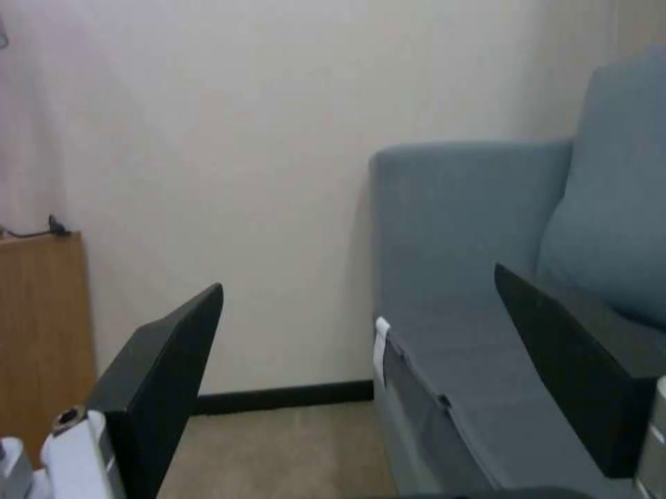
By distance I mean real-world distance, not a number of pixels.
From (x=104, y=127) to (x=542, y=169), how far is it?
1.181 m

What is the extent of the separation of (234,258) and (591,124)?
3.109 feet

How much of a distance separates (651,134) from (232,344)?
1.047 m

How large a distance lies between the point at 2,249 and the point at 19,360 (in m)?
0.184

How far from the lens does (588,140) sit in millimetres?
782

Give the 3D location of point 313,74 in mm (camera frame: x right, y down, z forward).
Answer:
(-58, -371, 980)

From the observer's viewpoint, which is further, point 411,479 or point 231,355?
point 231,355

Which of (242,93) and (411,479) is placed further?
(242,93)

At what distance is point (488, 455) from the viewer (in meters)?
0.302

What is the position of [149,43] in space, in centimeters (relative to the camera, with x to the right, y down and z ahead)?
(-51.1, -42.4, 94.1)

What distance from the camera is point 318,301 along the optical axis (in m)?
1.037

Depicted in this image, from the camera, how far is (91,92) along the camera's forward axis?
3.082ft

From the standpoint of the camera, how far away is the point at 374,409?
102.6 centimetres

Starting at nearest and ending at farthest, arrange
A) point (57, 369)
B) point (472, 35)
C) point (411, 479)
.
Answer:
point (411, 479)
point (57, 369)
point (472, 35)

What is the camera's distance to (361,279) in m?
1.042

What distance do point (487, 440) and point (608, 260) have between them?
0.498m

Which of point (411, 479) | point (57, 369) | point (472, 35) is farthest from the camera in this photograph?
point (472, 35)

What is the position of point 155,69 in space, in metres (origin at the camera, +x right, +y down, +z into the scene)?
(-0.497, -0.371, 0.948)

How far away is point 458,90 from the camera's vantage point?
3.328ft

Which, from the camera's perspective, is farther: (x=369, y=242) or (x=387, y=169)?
(x=369, y=242)

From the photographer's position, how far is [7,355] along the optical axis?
0.710 meters

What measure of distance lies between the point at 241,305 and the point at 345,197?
39.3 cm

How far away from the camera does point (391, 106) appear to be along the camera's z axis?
100.4cm
